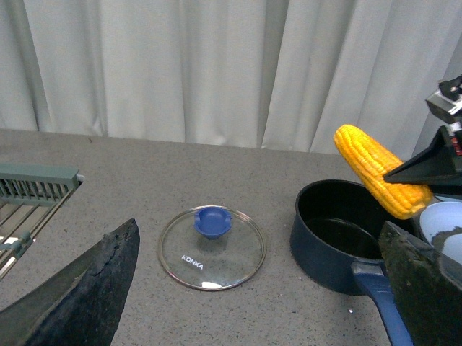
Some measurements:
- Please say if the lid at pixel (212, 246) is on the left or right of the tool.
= left
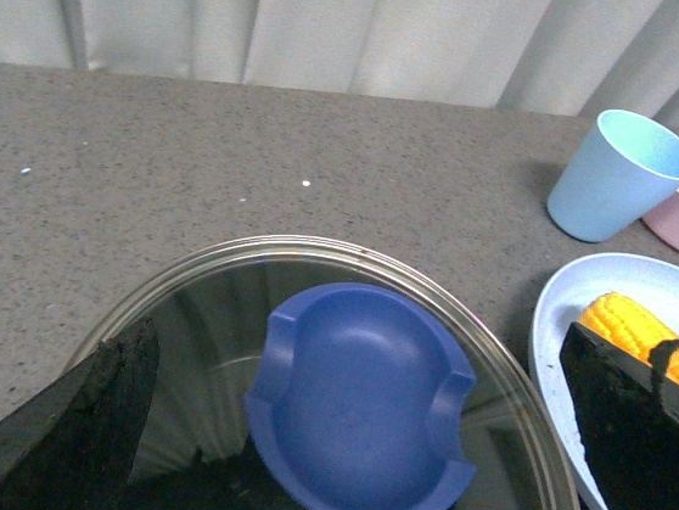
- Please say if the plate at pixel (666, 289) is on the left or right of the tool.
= right
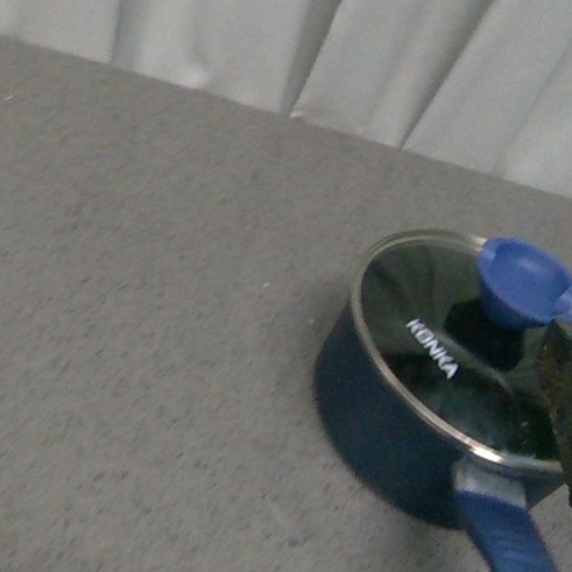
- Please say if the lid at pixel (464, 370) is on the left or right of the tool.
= right
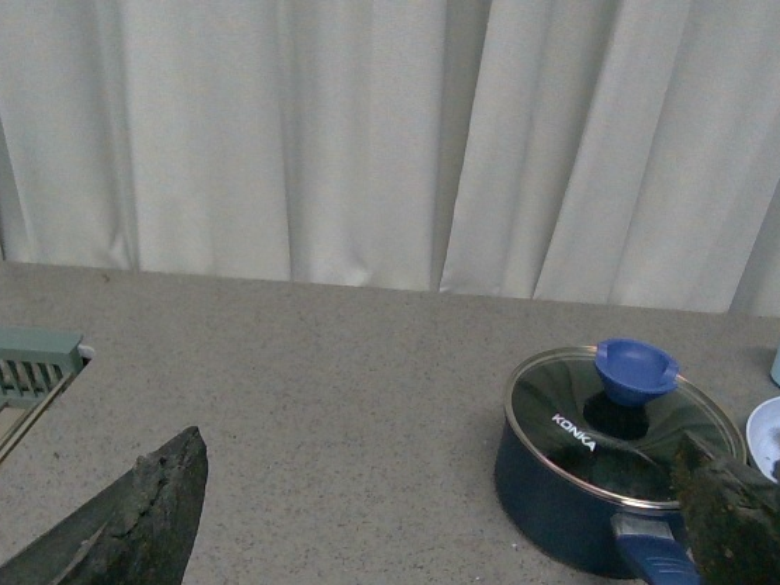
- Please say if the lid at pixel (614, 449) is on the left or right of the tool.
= right
